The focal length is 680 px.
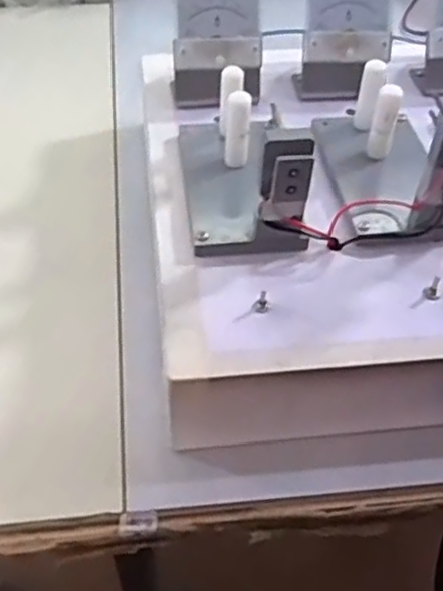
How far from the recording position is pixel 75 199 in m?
0.548

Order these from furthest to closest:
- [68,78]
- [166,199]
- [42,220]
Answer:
[68,78]
[42,220]
[166,199]

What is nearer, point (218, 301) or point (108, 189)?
point (218, 301)

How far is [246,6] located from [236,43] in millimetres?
28

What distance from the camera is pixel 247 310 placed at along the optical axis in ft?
1.238

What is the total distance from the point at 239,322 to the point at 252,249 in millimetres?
51

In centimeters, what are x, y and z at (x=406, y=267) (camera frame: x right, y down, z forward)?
(10.7, -1.7, 40.1)

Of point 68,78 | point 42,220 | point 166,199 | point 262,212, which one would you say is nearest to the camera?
point 262,212

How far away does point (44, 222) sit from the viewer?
52.6 centimetres

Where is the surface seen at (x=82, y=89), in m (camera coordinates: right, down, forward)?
(-0.134, -0.198, 0.632)

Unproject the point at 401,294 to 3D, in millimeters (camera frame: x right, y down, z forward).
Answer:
(101, -1, 388)

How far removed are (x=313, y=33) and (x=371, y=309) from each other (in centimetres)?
22.0

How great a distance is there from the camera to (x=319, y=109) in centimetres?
49.8

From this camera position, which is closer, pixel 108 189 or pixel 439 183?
pixel 439 183

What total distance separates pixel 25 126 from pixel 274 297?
1.090 ft

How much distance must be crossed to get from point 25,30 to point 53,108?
152 millimetres

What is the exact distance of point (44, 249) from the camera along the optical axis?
0.505 meters

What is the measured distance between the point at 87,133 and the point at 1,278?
0.177m

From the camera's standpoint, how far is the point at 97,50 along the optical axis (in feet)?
2.247

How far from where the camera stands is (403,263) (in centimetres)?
40.2

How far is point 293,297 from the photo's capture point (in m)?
0.384

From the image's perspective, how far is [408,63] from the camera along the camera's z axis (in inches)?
21.61

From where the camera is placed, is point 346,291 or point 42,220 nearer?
point 346,291
